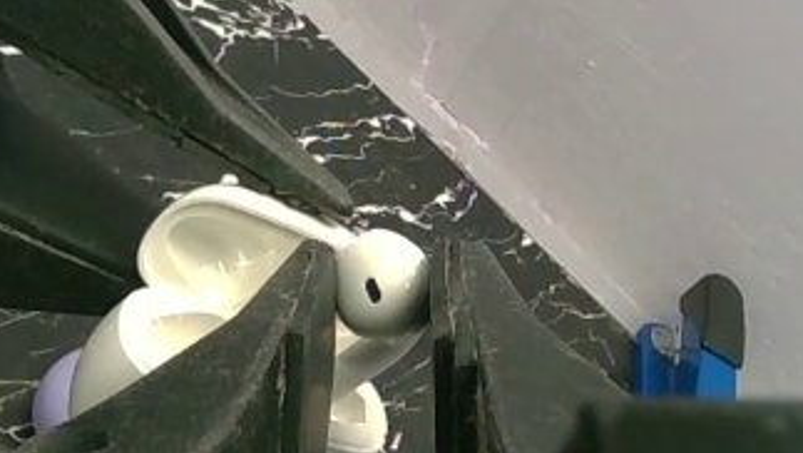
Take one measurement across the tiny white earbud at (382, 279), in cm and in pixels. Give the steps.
Physical size ≈ 1.6 cm
Opposite edges: (382, 230), (382, 334)
Apparent size = 334 - 230 = 104 px
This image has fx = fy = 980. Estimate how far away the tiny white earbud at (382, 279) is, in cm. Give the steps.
Distance = focal length * physical size / apparent size = 980 * 1.6 / 104 = 15.1 cm
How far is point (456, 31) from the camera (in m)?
0.63
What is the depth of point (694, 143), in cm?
56.0
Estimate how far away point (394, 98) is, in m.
0.64
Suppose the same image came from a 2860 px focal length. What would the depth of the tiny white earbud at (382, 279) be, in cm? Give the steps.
Distance = focal length * physical size / apparent size = 2860 * 1.6 / 104 = 44.0 cm
